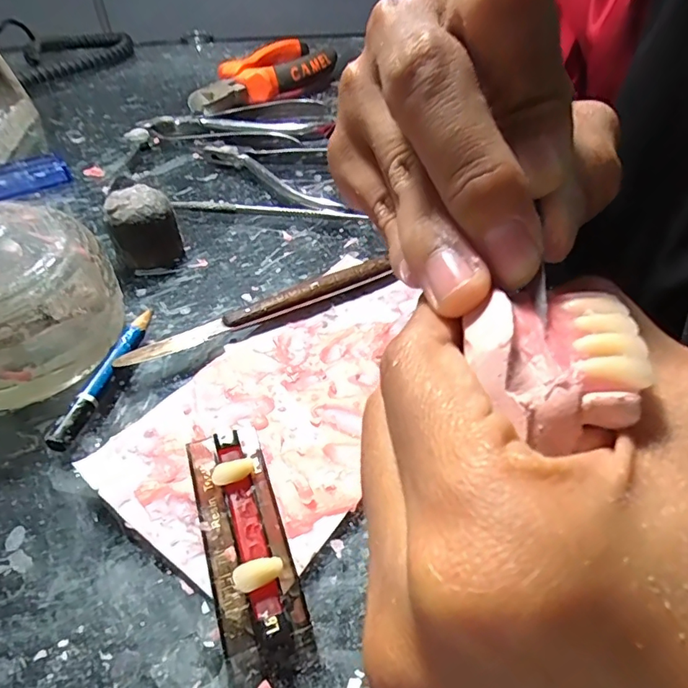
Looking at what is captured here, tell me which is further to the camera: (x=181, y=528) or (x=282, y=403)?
(x=282, y=403)

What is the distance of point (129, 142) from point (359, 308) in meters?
0.212

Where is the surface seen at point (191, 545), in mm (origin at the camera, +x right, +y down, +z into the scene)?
(-43, 57, 138)

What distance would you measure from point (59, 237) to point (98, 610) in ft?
0.393

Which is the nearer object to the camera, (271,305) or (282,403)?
(282,403)

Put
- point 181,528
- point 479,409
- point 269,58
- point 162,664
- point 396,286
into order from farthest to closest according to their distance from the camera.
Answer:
point 269,58 → point 396,286 → point 181,528 → point 162,664 → point 479,409

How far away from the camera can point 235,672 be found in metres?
0.119

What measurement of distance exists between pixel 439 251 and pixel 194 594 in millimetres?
108

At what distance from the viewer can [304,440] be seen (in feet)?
0.532

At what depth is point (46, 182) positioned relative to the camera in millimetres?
285

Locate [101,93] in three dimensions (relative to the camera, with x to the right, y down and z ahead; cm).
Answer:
(-19.9, -20.6, 40.6)

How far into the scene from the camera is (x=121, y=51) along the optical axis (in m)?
0.469

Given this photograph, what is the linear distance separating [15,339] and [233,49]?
442 millimetres

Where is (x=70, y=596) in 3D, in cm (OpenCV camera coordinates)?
(-7.3, 6.7, 13.1)

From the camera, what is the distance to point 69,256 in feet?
0.550

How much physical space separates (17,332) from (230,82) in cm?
27.0

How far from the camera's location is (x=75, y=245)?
0.173 meters

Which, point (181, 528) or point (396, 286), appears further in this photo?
point (396, 286)

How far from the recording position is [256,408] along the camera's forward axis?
172mm

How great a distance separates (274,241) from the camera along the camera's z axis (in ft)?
0.812

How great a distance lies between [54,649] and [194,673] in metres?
0.036

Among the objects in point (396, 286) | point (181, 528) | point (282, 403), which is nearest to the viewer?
point (181, 528)

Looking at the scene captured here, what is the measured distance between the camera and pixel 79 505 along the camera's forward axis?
0.150 metres
